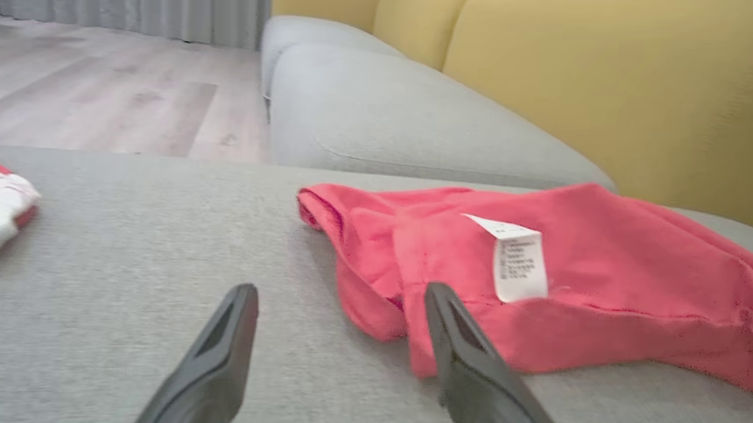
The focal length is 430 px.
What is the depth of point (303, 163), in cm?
66.1
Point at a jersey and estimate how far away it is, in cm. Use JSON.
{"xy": [609, 287], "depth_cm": 21.5}
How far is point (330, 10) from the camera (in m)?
2.60
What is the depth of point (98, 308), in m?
0.20
